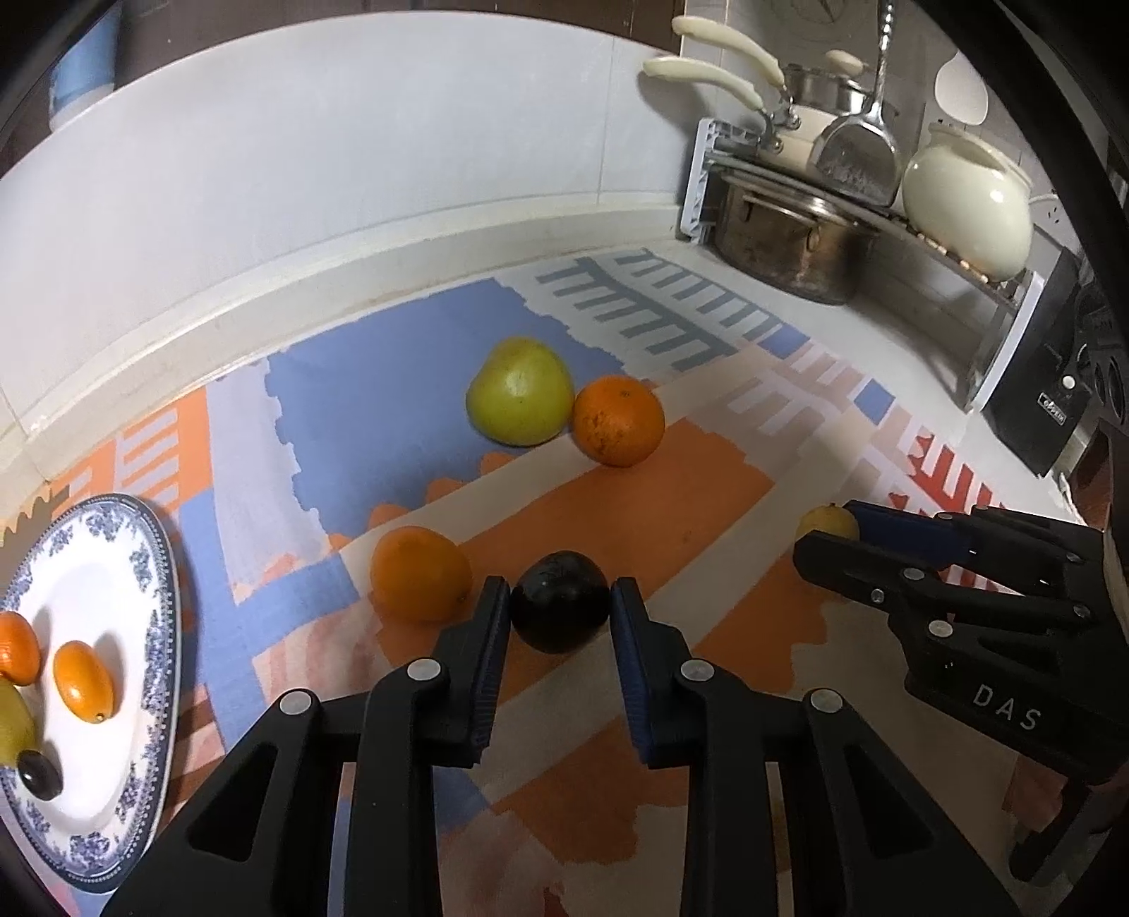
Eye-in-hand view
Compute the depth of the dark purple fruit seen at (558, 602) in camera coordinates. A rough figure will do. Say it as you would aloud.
eleven centimetres
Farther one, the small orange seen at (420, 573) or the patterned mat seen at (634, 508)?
the patterned mat
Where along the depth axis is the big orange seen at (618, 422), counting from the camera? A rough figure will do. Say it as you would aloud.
eighteen centimetres
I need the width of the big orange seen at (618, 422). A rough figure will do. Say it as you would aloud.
four centimetres
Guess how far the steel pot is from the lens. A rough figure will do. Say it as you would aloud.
thirty-four centimetres
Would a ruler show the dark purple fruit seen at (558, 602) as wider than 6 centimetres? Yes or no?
no
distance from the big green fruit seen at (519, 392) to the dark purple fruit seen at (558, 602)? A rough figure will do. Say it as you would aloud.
ten centimetres
